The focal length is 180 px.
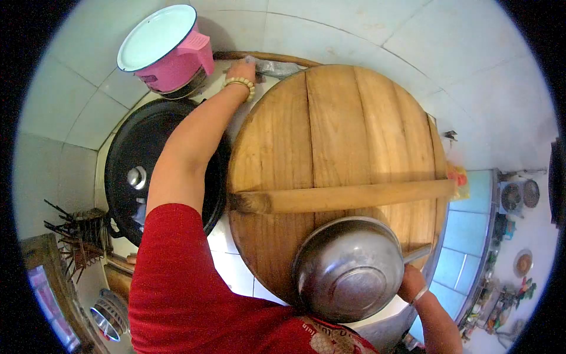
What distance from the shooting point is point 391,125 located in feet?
1.196

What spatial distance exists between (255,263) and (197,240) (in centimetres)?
14.4

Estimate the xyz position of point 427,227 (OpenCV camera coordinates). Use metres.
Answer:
(0.394, 0.125, 0.391)

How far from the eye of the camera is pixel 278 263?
309 mm

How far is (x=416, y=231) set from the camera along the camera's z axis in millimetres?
381

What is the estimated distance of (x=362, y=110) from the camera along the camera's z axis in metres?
0.350

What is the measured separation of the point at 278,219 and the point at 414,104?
482mm

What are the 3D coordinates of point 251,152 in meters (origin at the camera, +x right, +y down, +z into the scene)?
(-0.064, -0.053, 0.304)

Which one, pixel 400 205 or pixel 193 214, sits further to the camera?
pixel 400 205

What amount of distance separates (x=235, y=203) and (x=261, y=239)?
7.8cm

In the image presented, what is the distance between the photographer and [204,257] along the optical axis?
20.3cm

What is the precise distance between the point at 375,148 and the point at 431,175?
226 millimetres

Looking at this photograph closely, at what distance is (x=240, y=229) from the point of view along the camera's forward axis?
305 millimetres

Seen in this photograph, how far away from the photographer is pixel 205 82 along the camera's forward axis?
0.407 m

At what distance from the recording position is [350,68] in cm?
34.8

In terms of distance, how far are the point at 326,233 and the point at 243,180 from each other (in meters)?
0.168

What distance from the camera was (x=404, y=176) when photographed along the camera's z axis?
370 mm

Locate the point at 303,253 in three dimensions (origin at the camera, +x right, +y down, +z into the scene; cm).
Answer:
(2.6, 12.0, 29.2)

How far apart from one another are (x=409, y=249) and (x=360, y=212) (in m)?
0.219
